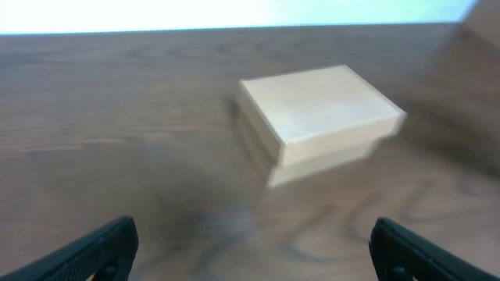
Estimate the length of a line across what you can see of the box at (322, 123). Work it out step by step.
Physical span ≈ 15.9 cm
Endpoints: (305, 71), (336, 165)
Apparent span = √((336 − 305)² + (165 − 71)²) = 99 px
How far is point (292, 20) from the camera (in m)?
0.71
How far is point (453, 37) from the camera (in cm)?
80.0
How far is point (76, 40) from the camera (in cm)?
55.9
